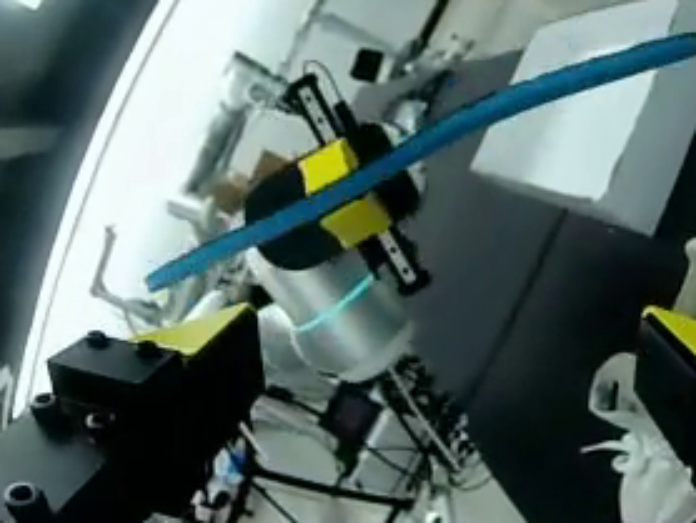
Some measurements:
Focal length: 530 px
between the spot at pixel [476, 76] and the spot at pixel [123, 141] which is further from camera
The spot at pixel [123, 141].
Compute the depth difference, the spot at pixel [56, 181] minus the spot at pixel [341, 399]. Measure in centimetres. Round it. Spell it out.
Two hundred twenty-six centimetres.
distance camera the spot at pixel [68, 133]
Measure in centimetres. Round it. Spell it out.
Four hundred forty centimetres.
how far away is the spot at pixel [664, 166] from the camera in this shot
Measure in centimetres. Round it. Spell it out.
Fifty-four centimetres.
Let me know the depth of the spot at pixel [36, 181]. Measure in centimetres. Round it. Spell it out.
Four hundred forty-three centimetres.
